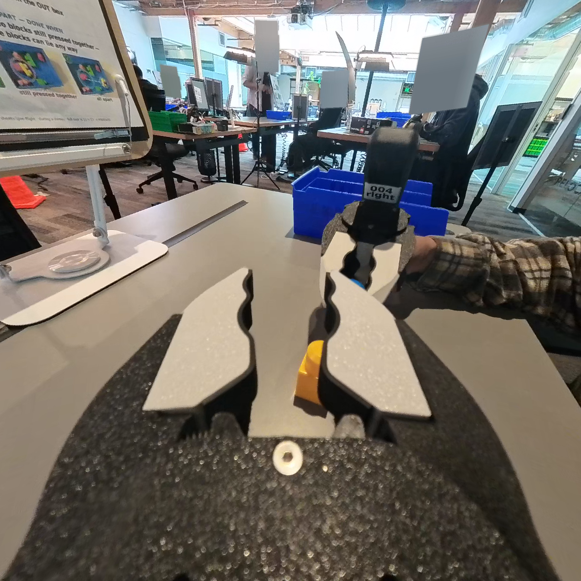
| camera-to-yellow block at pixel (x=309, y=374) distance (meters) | 0.21 |
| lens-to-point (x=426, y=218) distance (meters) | 0.42 |
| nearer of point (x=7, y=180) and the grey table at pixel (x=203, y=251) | grey table at pixel (x=203, y=251) |
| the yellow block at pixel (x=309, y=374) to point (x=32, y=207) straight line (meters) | 3.37 |
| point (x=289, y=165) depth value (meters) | 4.39 |
